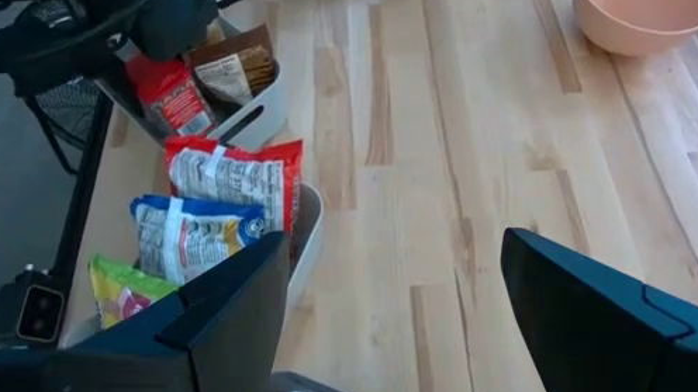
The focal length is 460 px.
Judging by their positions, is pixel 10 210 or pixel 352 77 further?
pixel 10 210

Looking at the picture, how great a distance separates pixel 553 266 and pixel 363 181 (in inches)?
15.19

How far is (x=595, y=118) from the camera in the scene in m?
0.493

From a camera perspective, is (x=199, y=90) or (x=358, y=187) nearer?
(x=199, y=90)

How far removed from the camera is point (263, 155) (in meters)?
0.370

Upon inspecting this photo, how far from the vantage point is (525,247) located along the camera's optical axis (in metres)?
0.105

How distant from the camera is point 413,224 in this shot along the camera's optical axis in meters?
0.452

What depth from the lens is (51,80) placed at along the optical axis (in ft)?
1.031

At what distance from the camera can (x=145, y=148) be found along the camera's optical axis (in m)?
0.501

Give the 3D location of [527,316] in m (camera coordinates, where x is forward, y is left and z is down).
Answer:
(0.103, -0.040, 0.027)

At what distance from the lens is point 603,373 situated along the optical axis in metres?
0.076

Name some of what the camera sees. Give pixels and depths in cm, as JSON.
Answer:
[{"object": "jar", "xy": [175, 99], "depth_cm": 39.0}]

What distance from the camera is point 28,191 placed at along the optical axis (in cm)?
141.4

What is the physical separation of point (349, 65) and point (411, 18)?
0.351 ft

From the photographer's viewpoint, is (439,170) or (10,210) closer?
(439,170)

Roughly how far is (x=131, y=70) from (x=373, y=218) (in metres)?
0.250

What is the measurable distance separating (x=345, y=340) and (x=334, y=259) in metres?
0.075

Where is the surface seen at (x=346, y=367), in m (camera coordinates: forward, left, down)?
(0.401, 0.001, 0.147)
